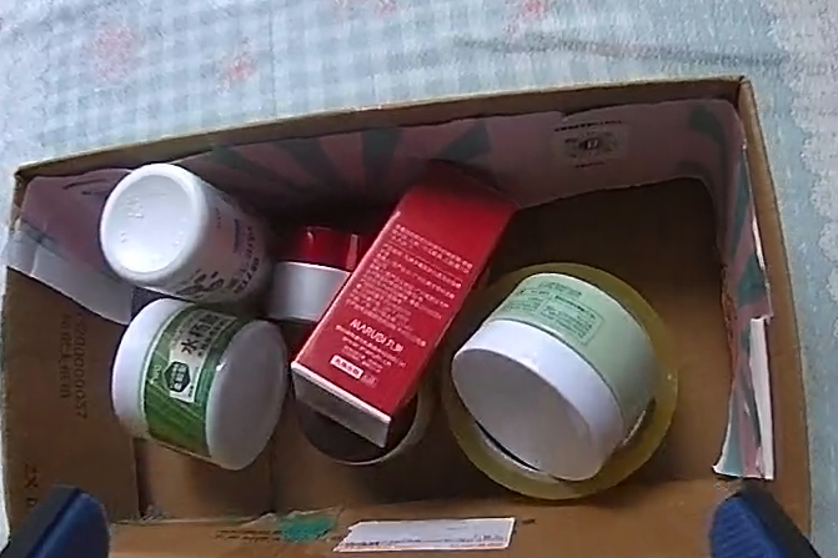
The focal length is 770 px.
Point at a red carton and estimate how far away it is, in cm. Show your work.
Pixel: (370, 347)
Edge pixels: (353, 271), (449, 325)
Size in pixels = sqrt((449 - 353)^2 + (325 - 271)^2) = 110 px
Real size ≈ 4.0 cm
Distance = focal length * real size / size in pixels = 770 * 4.0 / 110 = 28.0 cm
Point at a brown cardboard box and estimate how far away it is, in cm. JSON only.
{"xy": [272, 522], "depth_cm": 31.7}
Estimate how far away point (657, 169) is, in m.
0.310
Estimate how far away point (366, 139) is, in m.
0.283
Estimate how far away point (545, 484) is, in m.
0.286
